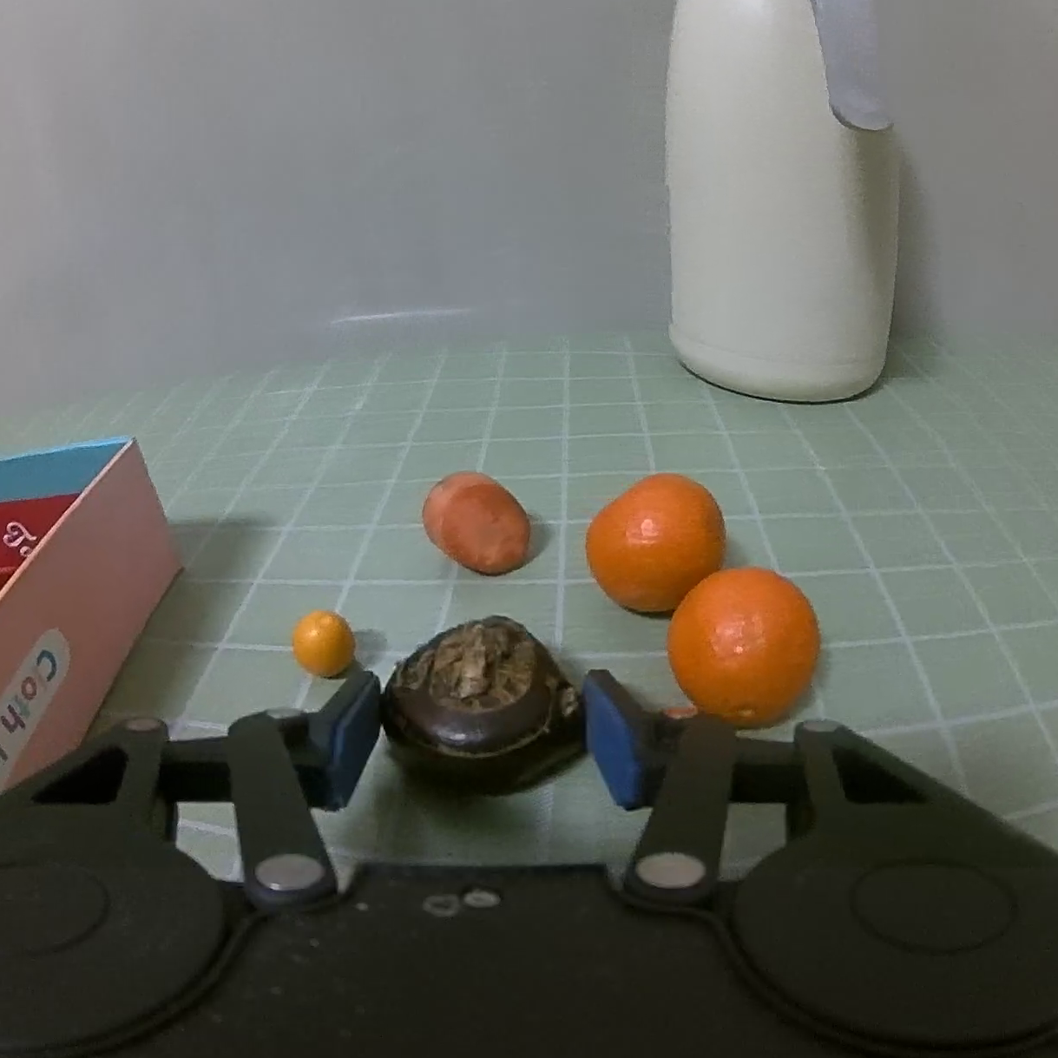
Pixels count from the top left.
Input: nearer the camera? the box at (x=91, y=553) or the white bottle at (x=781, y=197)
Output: box
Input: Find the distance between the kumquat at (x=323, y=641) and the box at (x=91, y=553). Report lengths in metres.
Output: 0.085
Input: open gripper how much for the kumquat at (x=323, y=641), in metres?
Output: 0.019
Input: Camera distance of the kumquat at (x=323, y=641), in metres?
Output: 0.178
